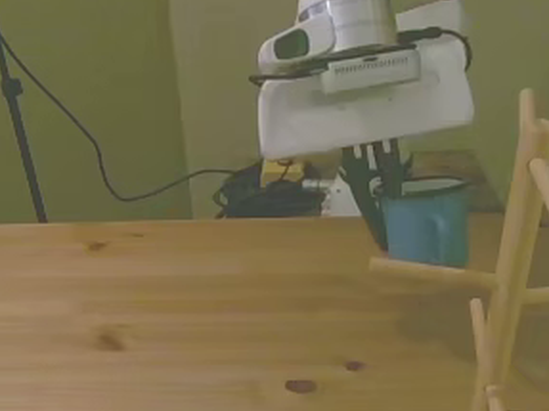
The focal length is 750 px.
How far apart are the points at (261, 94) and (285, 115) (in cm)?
2.9
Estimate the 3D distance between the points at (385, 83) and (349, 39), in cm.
5.7
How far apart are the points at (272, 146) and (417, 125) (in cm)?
13.4
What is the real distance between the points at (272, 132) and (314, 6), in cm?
11.6
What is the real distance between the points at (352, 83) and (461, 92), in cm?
10.0
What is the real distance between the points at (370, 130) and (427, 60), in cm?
8.2
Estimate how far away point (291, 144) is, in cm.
68.0
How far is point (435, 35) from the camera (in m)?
0.690
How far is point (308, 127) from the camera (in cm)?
68.0
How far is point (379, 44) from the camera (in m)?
0.655
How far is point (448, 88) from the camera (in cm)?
68.2
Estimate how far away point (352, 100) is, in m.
0.680
